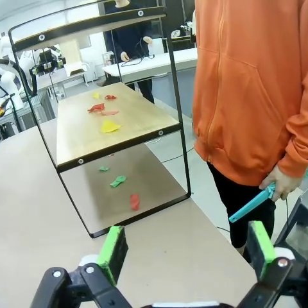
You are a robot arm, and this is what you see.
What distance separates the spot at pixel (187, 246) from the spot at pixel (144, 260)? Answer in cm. 7.3 cm.
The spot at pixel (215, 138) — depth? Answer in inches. 24.5 in.
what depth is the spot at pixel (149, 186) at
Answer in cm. 49.6 cm.
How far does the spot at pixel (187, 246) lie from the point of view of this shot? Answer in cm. 34.8 cm.
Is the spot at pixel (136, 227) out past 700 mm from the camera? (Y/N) N.
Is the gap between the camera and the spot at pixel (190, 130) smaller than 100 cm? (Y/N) N.
